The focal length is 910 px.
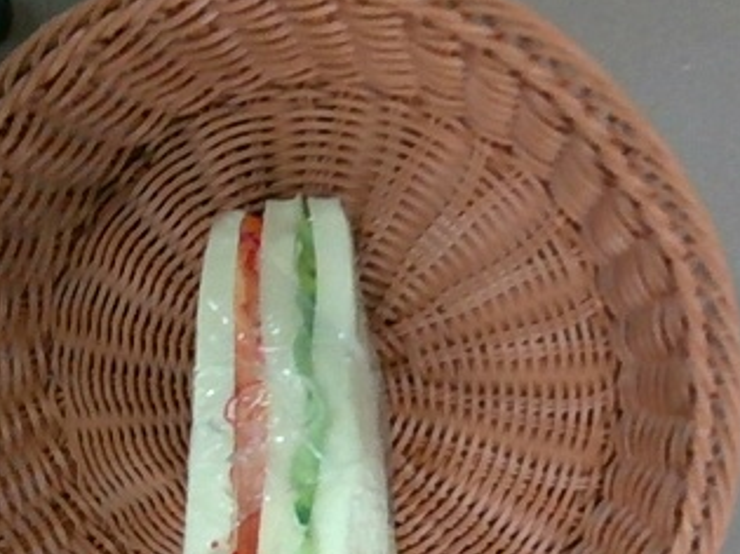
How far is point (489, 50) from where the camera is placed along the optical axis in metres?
0.276

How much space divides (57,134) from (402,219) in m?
0.122

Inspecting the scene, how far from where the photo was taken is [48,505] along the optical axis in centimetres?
36.1

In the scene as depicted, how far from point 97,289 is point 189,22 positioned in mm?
111

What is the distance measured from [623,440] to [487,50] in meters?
0.142

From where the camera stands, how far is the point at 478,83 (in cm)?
29.4

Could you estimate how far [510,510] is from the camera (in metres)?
0.328

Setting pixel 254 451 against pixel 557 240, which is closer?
pixel 254 451

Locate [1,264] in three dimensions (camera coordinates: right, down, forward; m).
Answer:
(-0.132, -0.004, 0.347)

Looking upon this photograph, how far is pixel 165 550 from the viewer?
362 millimetres

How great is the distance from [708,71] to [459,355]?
0.437 ft

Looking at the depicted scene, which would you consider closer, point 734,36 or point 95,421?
point 734,36

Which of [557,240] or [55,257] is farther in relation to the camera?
[55,257]

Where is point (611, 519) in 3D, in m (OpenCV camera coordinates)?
(0.086, 0.087, 0.313)

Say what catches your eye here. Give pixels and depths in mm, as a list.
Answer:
- basket (581, 233): 314 mm
- sandwich (285, 430): 261 mm

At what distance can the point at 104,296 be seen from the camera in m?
0.357

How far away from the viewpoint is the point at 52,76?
309mm

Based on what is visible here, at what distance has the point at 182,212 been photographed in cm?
34.4
